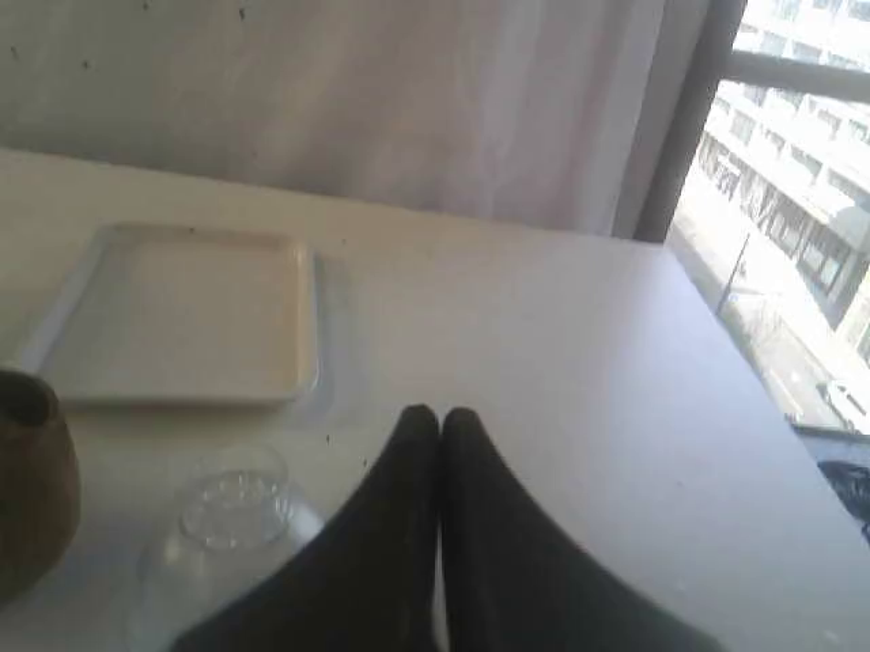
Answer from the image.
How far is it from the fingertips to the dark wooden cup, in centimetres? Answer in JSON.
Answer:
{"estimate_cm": 22.4}
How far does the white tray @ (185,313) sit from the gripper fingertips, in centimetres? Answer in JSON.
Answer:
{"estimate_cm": 42.5}
